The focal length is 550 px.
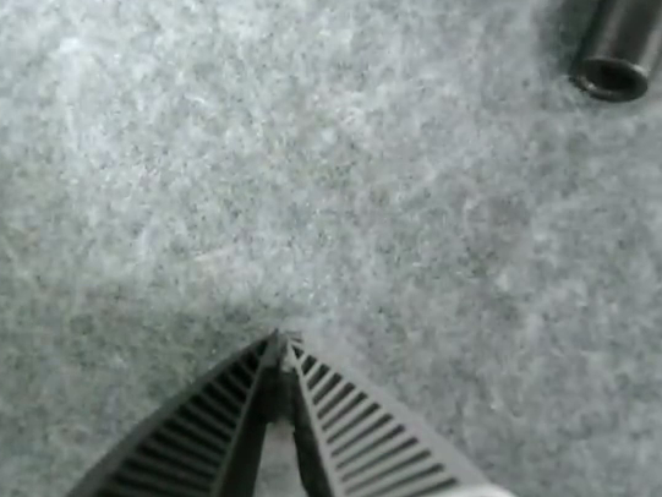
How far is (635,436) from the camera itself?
0.13 meters

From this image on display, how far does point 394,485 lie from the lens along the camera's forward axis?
0.08m

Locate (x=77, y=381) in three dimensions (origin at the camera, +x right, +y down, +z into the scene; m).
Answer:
(-0.060, 0.032, 0.129)

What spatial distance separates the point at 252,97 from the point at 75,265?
5.9cm

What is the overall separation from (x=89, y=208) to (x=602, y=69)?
12.6 centimetres

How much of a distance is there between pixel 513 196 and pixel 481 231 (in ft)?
0.04

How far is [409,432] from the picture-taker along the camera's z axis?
0.09 m

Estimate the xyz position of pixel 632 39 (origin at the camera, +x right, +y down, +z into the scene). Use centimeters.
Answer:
(6.6, -4.6, 12.6)

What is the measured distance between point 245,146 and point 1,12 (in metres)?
0.07

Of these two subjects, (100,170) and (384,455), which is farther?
(100,170)

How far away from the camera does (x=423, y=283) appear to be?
13.2 centimetres

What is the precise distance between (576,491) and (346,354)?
0.06m

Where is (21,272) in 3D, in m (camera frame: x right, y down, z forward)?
(-0.075, 0.006, 0.131)

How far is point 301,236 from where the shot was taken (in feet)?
0.44

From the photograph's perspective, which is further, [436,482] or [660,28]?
[660,28]

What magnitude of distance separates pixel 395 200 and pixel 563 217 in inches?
1.57

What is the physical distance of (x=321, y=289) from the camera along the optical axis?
132mm

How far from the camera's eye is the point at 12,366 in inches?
5.09

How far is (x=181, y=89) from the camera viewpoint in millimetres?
136

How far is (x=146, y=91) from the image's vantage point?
0.14 m

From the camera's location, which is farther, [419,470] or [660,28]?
[660,28]
